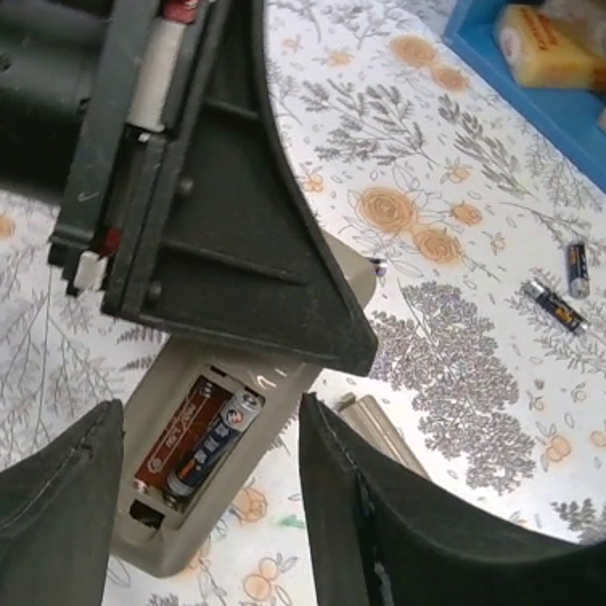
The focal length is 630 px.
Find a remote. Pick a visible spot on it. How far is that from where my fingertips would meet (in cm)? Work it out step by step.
Where the fingertips would meet: at (210, 414), depth ≈ 14.9 cm
Remote: at (171, 539), depth ≈ 21.1 cm
Forward = object depth - fingertip depth = 21.1 - 14.9 = 6.2 cm
Right of the fingertips ≈ -1.4 cm
Down from the fingertips ≈ 5.0 cm
Total distance = √(forward² + right² + down²) = √(6.2² + (-1.4)² + 5.0²) = 8.1 cm
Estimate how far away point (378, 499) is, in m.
0.087
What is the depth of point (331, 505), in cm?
10.6
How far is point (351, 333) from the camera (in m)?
0.192
